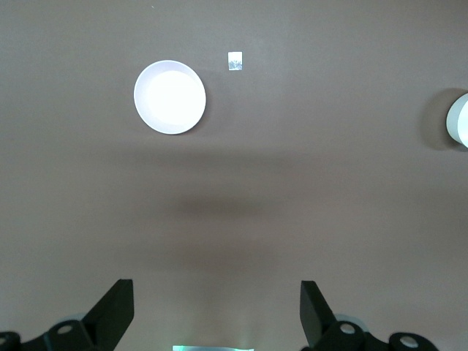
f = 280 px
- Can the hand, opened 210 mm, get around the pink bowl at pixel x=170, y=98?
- yep
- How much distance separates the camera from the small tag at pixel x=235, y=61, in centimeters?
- Looks like 49.9 cm.
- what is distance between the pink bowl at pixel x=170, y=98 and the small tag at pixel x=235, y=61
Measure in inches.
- Straight line: 5.3 in.
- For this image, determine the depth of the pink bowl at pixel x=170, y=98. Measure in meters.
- Its depth is about 0.513 m.
